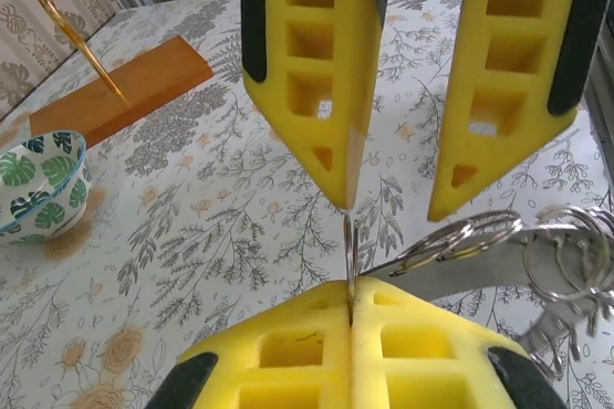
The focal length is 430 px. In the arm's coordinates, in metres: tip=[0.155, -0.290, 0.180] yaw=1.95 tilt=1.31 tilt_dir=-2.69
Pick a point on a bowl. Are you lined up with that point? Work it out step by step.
Bowl: at (39, 181)
Going straight down, the gripper lands: below the picture
Error right in the picture ≈ -0.347 m
Error up in the picture ≈ 0.244 m
Picture right, in the arm's axes = (cos(yaw), sin(yaw)) = (cos(1.95), sin(1.95)) = (-0.370, 0.929)
Picture up, in the arm's axes = (-sin(yaw), cos(yaw)) = (-0.929, -0.370)
Move = error right × picture right + error up × picture up = -0.347 × (-0.370, 0.929) + 0.244 × (-0.929, -0.370) = (-0.098, -0.413) m
Target = tip + move = (0.155, -0.290) + (-0.098, -0.413) = (0.057, -0.703) m
Length of the move = √((-0.098)² + (-0.413)²) = 0.424 m
Lined up (within 0.02 m)? 0.424 ≥ 0.02, so no
